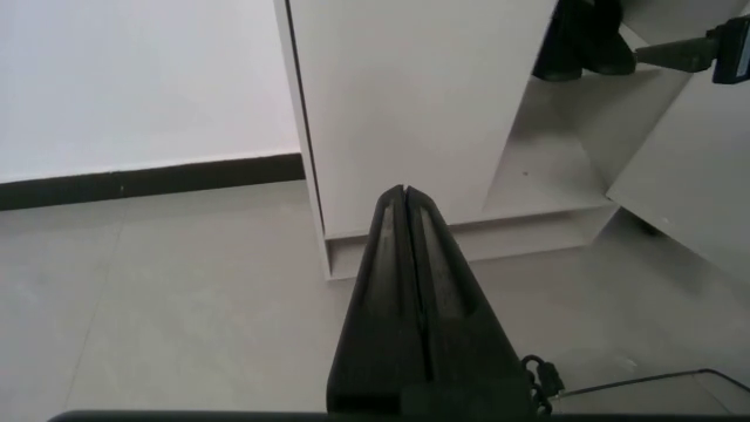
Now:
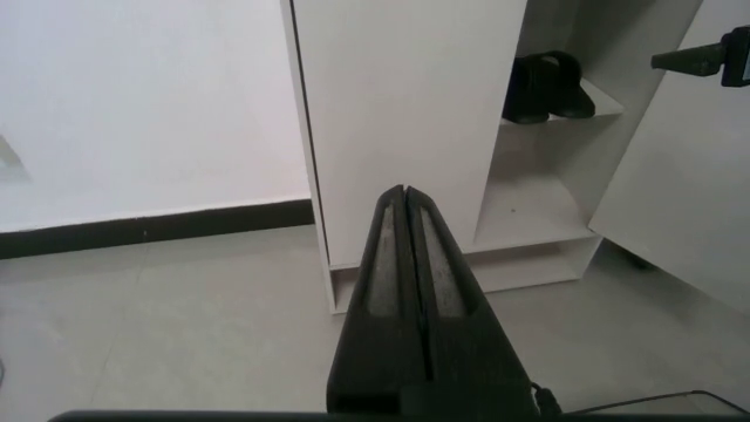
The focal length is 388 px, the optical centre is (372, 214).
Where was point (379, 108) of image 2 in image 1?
[384, 61]
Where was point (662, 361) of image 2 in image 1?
[666, 335]
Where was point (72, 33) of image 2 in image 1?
out of view
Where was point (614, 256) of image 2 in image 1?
[627, 222]
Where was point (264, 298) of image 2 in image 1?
[254, 261]
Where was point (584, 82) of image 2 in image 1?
[623, 28]
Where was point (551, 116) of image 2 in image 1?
[584, 72]
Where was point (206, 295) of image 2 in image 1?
[192, 258]
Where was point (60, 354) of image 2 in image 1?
[39, 319]
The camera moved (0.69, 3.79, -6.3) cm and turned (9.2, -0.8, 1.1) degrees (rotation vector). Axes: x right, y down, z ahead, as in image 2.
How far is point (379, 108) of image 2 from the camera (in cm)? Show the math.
In image 1: (384, 61)
Lens distortion: small
Without the rotation = (384, 61) rotated by (-9.2, 0.8, -1.1) degrees = (387, 129)
Disparity in y = 129 - 108 = 21 px
Pixels from centre = 129 - 214 = -85 px
Depth = (focal length · move down - pixels from centre · move ahead) / disparity = (388 · 3.79 - (-85) · (-6.3)) / 21 = (1470.52 - 535.5) / 21 = 935.02 / 21 = 44.5 cm
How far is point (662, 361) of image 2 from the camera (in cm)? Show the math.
In image 1: (666, 335)
Lens distortion: small
Without the rotation = (666, 335) rotated by (-9.2, 0.8, -1.1) degrees = (698, 403)
Disparity in y = 403 - 361 = 42 px
Pixels from centre = 403 - 214 = 189 px
Depth = (focal length · move down - pixels from centre · move ahead) / disparity = (388 · 3.79 - 189 · (-6.3)) / 42 = (1470.52 - (-1190.7)) / 42 = 2661.22 / 42 = 63.4 cm
